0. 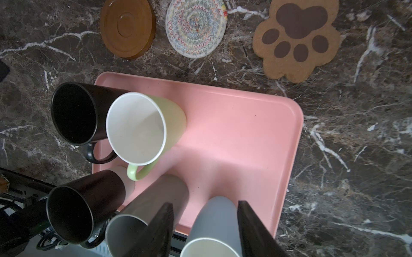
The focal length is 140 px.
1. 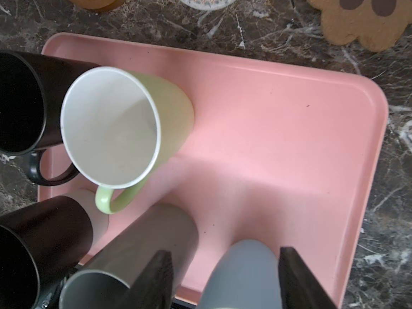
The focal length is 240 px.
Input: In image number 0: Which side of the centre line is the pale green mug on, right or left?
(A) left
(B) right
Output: A
